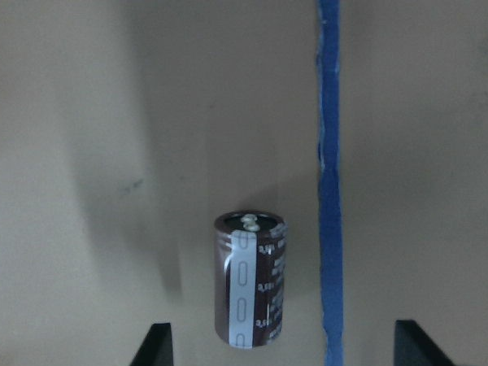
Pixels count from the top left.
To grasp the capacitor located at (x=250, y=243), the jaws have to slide left.
